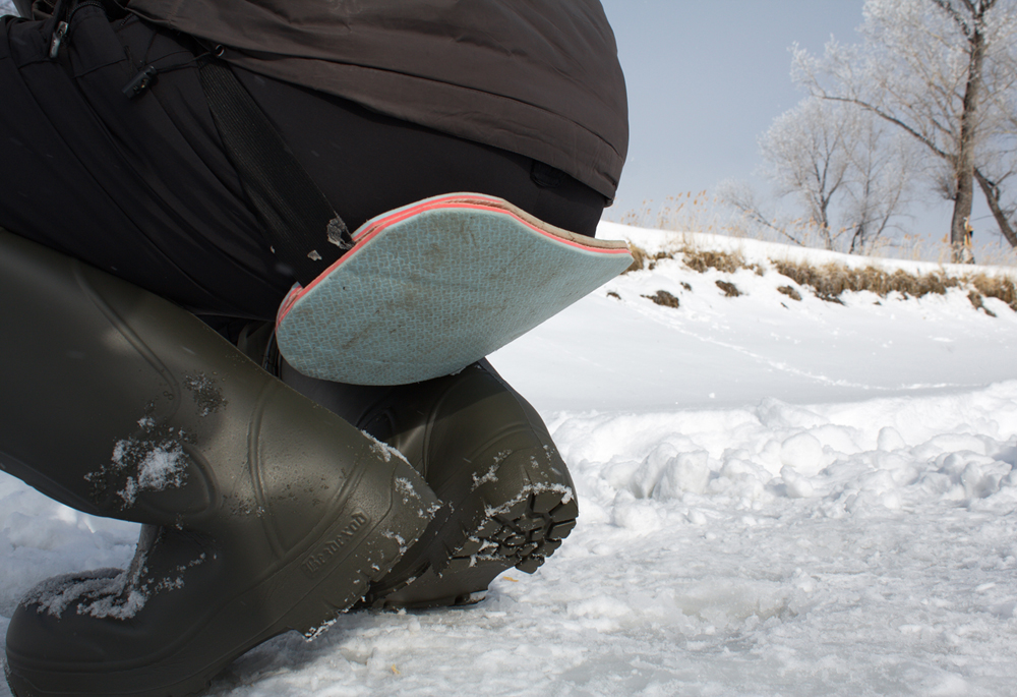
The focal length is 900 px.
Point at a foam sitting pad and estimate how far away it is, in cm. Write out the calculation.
Pixel: (437, 291)
Edges: (276, 337), (623, 242)
Size in the image = √((623 - 276)² + (337 - 242)²) = 360 px
Physical size ≈ 30.3 cm
Depth = focal length · physical size / size in the image = 900 · 30.3 / 360 = 75.8 cm
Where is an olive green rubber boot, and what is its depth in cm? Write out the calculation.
Pixel: (465, 476)
Edges: (404, 385), (526, 572)
Size in the image = √((526 - 404)² + (572 - 385)²) = 223 px
Physical size ≈ 21.9 cm
Depth = focal length · physical size / size in the image = 900 · 21.9 / 223 = 88.4 cm
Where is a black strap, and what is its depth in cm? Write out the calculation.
Pixel: (274, 177)
Edges: (204, 61), (324, 269)
Size in the image = √((324 - 204)² + (269 - 61)²) = 240 px
Physical size ≈ 18.4 cm
Depth = focal length · physical size / size in the image = 900 · 18.4 / 240 = 69.0 cm
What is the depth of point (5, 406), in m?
0.676
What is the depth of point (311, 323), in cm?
74.8
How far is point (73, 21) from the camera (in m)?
0.681
